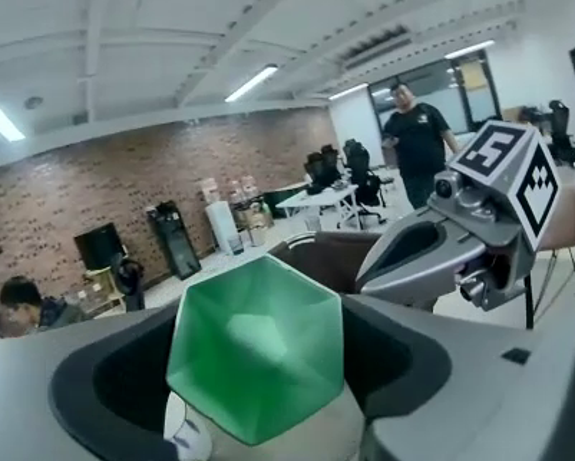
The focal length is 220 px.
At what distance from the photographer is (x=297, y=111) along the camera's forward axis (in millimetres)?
5121

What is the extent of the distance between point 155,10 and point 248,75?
2.217m

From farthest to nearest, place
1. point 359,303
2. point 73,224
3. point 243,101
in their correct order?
point 243,101
point 73,224
point 359,303

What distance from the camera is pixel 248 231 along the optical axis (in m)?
3.485

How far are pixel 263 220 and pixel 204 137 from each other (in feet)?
5.980

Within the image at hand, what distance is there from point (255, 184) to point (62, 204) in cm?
316.0

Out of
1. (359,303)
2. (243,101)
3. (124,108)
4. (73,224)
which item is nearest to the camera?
(359,303)

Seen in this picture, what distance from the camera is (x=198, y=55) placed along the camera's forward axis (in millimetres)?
1933

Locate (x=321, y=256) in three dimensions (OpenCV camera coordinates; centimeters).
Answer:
(10.7, 8.1, 67.7)

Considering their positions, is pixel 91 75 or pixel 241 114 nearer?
pixel 91 75

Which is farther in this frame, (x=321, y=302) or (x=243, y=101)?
(x=243, y=101)

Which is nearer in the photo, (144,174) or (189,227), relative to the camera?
(144,174)

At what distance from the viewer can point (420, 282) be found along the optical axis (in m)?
0.144

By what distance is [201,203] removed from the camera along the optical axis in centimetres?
332.4

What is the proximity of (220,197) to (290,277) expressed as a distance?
3.700 metres

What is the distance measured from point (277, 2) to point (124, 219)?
10.468 ft

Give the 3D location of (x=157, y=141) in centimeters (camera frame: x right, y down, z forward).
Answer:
(-201.0, -135.3, 275.6)

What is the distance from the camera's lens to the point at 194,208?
322.9cm

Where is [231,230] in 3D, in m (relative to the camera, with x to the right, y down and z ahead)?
(-0.871, 0.011, 3.297)

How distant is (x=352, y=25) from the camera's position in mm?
2286

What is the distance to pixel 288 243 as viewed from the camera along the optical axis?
67.4cm

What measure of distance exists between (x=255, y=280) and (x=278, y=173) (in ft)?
15.553

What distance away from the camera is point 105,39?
0.987 meters
